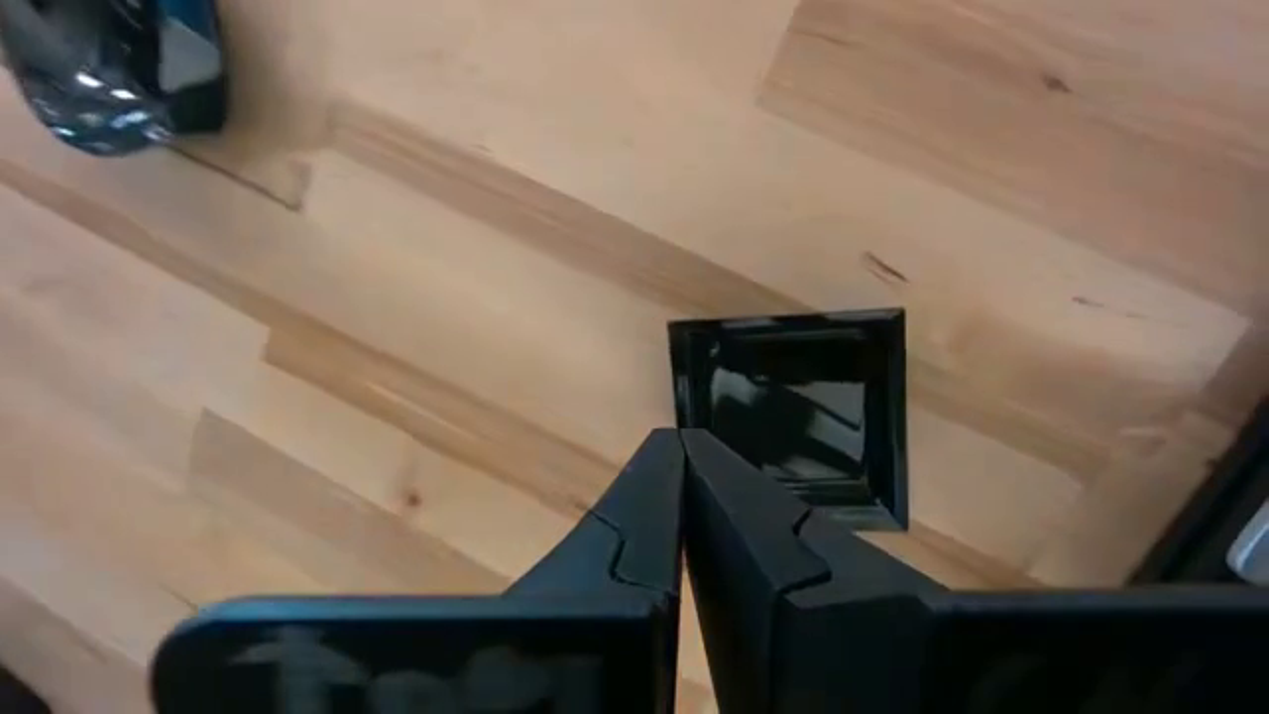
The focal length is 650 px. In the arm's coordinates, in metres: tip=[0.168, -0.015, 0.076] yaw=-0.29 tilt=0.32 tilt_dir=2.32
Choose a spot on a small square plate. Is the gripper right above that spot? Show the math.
Small square plate: pixel (794, 419)
Where the gripper would land: (748, 356)
Error right in the picture: about 0.014 m
Error up in the picture: about -0.019 m
Picture right, in the arm's axes = (cos(yaw), sin(yaw)) = (cos(-0.29), sin(-0.29)) = (0.958, -0.286)
Picture up, in the arm's axes = (-sin(yaw), cos(yaw)) = (0.286, 0.958)
Move = error right * picture right + error up * picture up = 0.014 * (0.958, -0.286) + (-0.019) * (0.286, 0.958) = (0.008, -0.022) m
Target = tip + move = (0.168, -0.015) + (0.008, -0.022) = (0.176, -0.037) m
Distance to move = sqrt(0.008^2 + (-0.022)^2) = 0.023 m
Lined up (within 0.02 m)? 0.023 >= 0.02, so no
